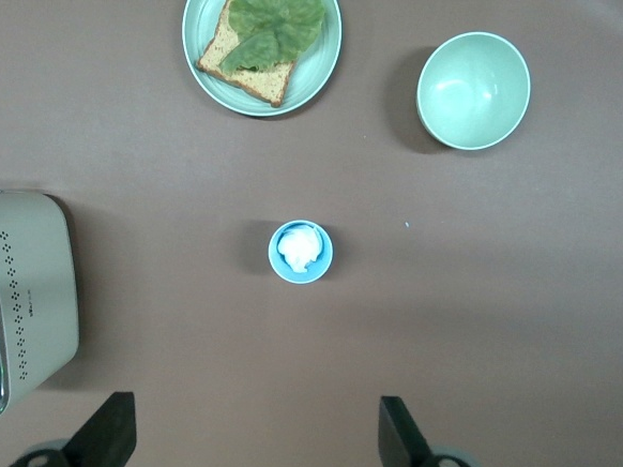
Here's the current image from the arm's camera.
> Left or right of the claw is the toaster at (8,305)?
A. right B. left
B.
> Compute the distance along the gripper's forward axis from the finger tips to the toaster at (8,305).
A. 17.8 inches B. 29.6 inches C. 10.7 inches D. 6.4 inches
C.
